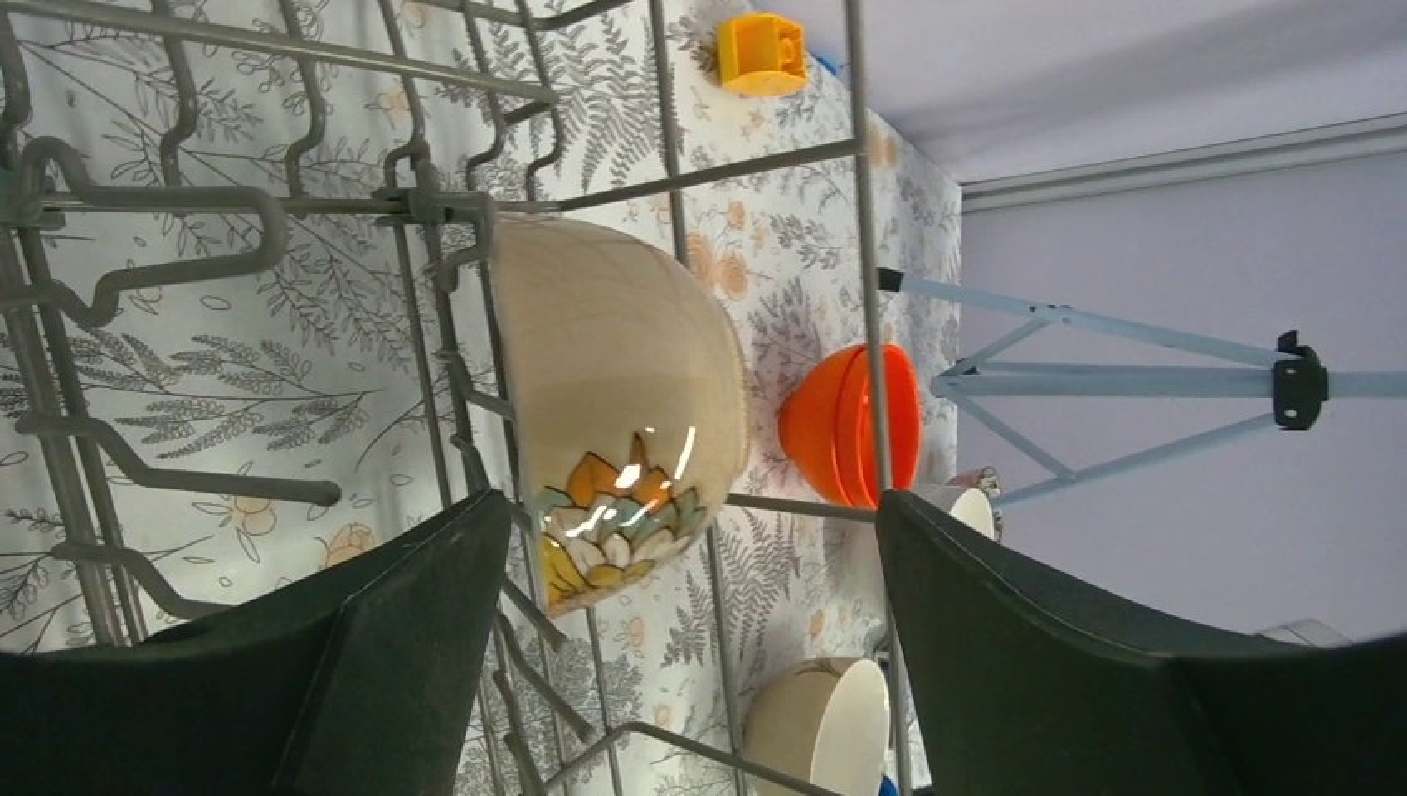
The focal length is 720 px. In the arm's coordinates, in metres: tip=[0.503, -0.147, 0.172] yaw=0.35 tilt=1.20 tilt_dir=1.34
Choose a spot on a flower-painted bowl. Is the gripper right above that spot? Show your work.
Flower-painted bowl: at (623, 352)
Spot straight below the gripper: (615, 489)
Gap right in the image ≈ 0.002 m
Gap up in the image ≈ 0.031 m
Image right, in the arm's axes = (cos(yaw), sin(yaw)) = (cos(0.35), sin(0.35)) = (0.939, 0.343)
Image up, in the arm's axes = (-sin(yaw), cos(yaw)) = (-0.343, 0.939)
Move = gap right × image right + gap up × image up = 0.002 × (0.939, 0.343) + 0.031 × (-0.343, 0.939) = (-0.009, 0.030) m
Target = tip + move = (0.503, -0.147) + (-0.009, 0.030) = (0.494, -0.117) m
Distance to move = √((-0.009)² + 0.030²) = 0.031 m
Lined up (within 0.02 m)? 0.031 ≥ 0.02, so no
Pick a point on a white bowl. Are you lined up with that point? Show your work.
White bowl: at (818, 717)
Spot straight below the gripper: (615, 489)
Gap right in the image ≈ 0.257 m
Gap up in the image ≈ -0.157 m
Image right, in the arm's axes = (cos(yaw), sin(yaw)) = (cos(0.35), sin(0.35)) = (0.939, 0.343)
Image up, in the arm's axes = (-sin(yaw), cos(yaw)) = (-0.343, 0.939)
Move = gap right × image right + gap up × image up = 0.257 × (0.939, 0.343) + (-0.157) × (-0.343, 0.939) = (0.295, -0.059) m
Target = tip + move = (0.503, -0.147) + (0.295, -0.059) = (0.798, -0.206) m
Distance to move = √(0.295² + (-0.059)²) = 0.301 m
Lined up (within 0.02 m)? 0.301 ≥ 0.02, so no
